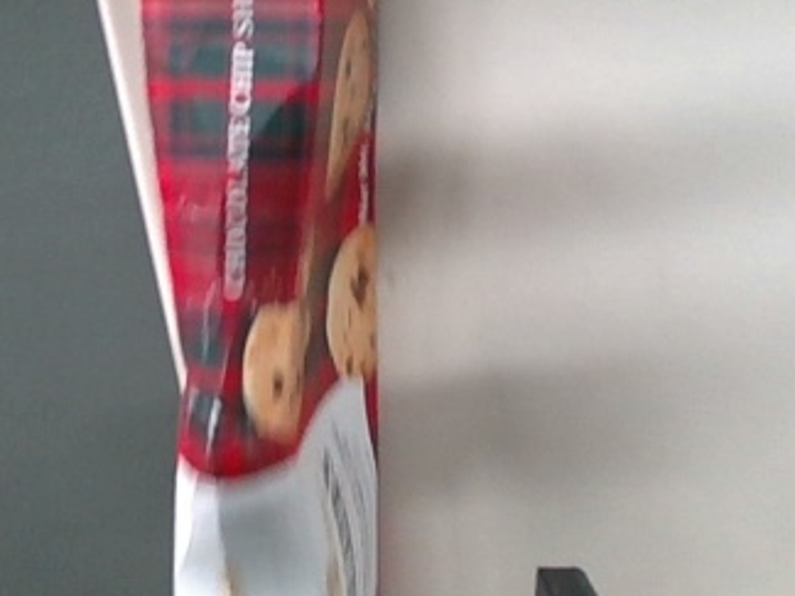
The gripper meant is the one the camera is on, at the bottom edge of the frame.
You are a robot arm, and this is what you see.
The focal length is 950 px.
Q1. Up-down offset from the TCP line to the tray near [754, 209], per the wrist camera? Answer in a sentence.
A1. Offset is 5.5 cm up.

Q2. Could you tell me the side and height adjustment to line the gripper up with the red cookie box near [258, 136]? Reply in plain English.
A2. 0.1 cm to the right and 7.4 cm up to line up with the red cookie box near [258, 136].

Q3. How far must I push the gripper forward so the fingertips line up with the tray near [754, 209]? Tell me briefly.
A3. 7.6 cm more.

